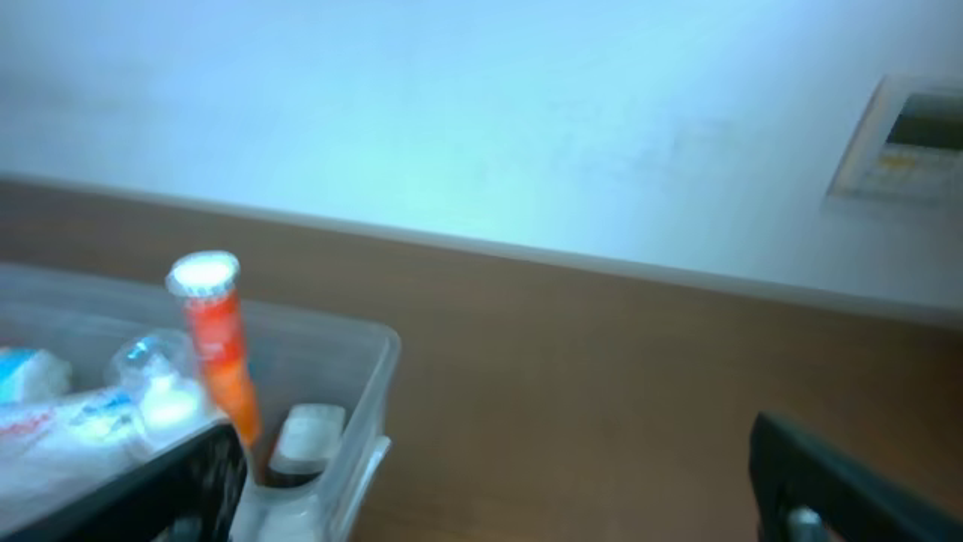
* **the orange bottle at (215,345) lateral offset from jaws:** Left: 15.7 cm
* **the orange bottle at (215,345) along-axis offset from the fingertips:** 17.2 cm
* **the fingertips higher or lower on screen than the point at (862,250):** Lower
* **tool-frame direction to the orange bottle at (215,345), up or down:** Down
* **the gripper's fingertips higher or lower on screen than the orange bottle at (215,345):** Lower
